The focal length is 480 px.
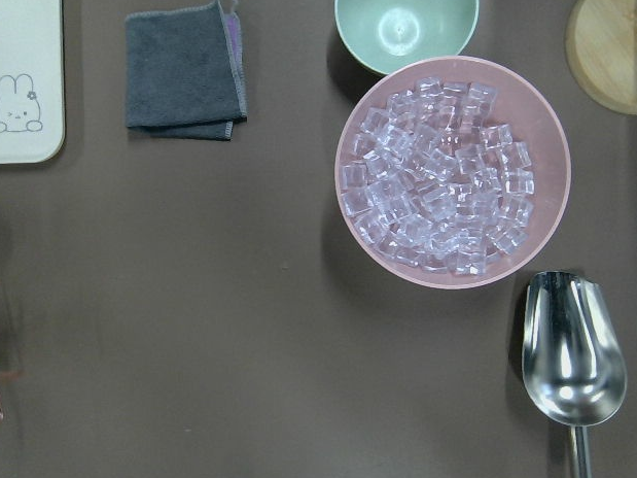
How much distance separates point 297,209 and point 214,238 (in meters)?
0.10

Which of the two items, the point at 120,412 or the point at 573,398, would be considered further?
the point at 120,412

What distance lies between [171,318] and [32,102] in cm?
28.2

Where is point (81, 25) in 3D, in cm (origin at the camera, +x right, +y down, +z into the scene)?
(-25.9, -23.4, 51.8)

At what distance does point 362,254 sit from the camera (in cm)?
50.6

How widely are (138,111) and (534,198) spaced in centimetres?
40.4

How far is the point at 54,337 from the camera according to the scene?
1.708ft

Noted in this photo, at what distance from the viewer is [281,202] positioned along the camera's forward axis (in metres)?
0.51

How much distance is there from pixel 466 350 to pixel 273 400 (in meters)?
0.21

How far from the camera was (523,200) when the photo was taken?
44.2 cm

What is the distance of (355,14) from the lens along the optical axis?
0.48 meters

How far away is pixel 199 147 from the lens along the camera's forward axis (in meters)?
0.51

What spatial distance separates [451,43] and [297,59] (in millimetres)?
157

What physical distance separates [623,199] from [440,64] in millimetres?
250

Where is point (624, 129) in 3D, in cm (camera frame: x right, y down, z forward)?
(31.7, -11.4, 49.4)

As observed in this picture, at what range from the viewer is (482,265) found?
42.7 cm

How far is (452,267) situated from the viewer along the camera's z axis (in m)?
0.43

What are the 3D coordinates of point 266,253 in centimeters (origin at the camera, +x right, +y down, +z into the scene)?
(-5.6, 1.6, 51.0)

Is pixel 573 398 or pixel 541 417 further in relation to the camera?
pixel 541 417

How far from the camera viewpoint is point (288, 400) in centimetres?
51.0
